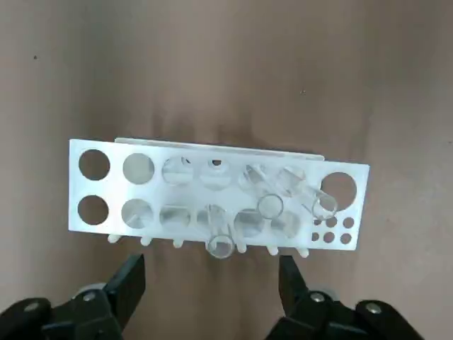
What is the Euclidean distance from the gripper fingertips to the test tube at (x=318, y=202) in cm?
About 7.9 cm straight-line.

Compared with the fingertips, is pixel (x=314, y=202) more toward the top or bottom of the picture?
Pixel (x=314, y=202) is closer to the top edge than the fingertips.

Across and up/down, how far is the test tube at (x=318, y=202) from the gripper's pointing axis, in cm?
Move the gripper 6.7 cm to the right and 2.9 cm up.

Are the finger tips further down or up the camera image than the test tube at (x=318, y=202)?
The finger tips are further down in the camera image.

